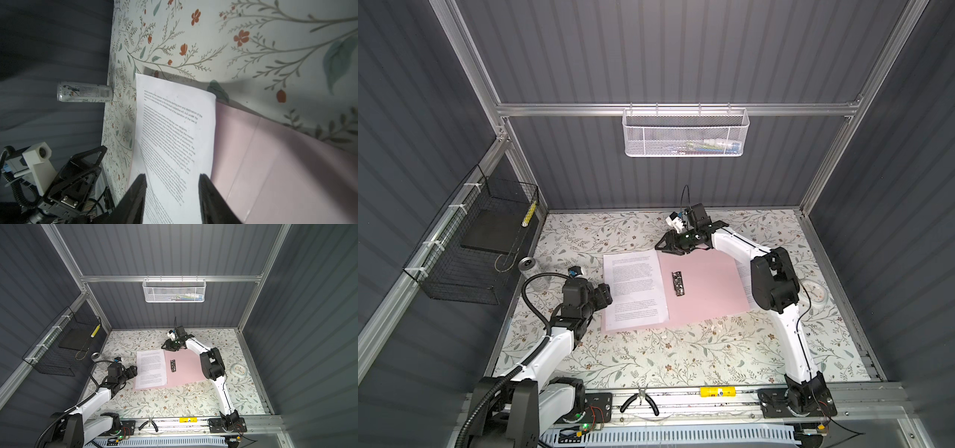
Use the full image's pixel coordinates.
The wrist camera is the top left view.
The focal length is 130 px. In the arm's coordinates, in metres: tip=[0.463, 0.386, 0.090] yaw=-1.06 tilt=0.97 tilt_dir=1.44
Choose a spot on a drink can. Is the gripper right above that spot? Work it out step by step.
Drink can: pixel (85, 94)
Going straight down, the gripper lands at: (220, 158)
Error right in the picture ≈ -0.387 m
Error up in the picture ≈ 0.107 m
Picture right, in the arm's axes = (cos(yaw), sin(yaw)) = (cos(-1.06), sin(-1.06)) = (0.489, -0.872)
Picture up, in the arm's axes = (-sin(yaw), cos(yaw)) = (0.872, 0.489)
Move = error right × picture right + error up × picture up = -0.387 × (0.489, -0.872) + 0.107 × (0.872, 0.489) = (-0.096, 0.390) m
New position = tip + move = (0.463, 0.386) + (-0.096, 0.390) = (0.367, 0.776) m
Distance to move = √((-0.096)² + 0.390²) = 0.402 m
Lined up (within 0.02 m)? 0.402 ≥ 0.02, so no
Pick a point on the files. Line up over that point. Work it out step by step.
Files: pixel (174, 126)
Going straight down, the gripper lands at: (220, 158)
Error right in the picture ≈ -0.072 m
Error up in the picture ≈ 0.030 m
Picture right, in the arm's axes = (cos(yaw), sin(yaw)) = (cos(-1.06), sin(-1.06)) = (0.489, -0.872)
Picture up, in the arm's axes = (-sin(yaw), cos(yaw)) = (0.872, 0.489)
Move = error right × picture right + error up × picture up = -0.072 × (0.489, -0.872) + 0.030 × (0.872, 0.489) = (-0.009, 0.077) m
New position = tip + move = (0.463, 0.386) + (-0.009, 0.077) = (0.454, 0.463) m
Distance to move = √((-0.009)² + 0.077²) = 0.078 m
Lined up to begin with (within 0.02 m)? 0.078 ≥ 0.02, so no
